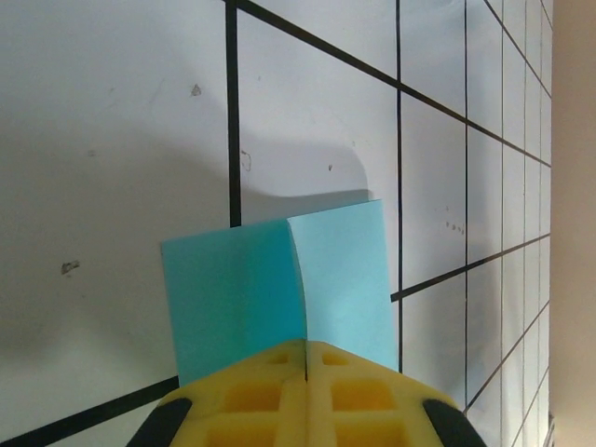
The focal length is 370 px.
### Give me the range from the camera to pixel (135, 379). Tell me briefly.
Around 8.1 centimetres.

### Give me the range from the camera to the paper at (270, 284). Tell me briefly.
Around 11.0 centimetres.

### Give me the range from the camera to pixel (481, 292). Tell me briefly.
Around 28.0 centimetres.

### Give me the range from the camera to pixel (227, 207). Tell me briefly.
Around 10.0 centimetres.

### Give me the range from the camera to pixel (309, 241). Tell me briefly.
Around 11.8 centimetres.

### Give me the range from the camera to pixel (102, 370). Tell me briefly.
Around 7.6 centimetres.

### Which is nearest the camera out of pixel (293, 153) and pixel (440, 167)? Answer in a sentence.
Pixel (293, 153) is the nearer one.

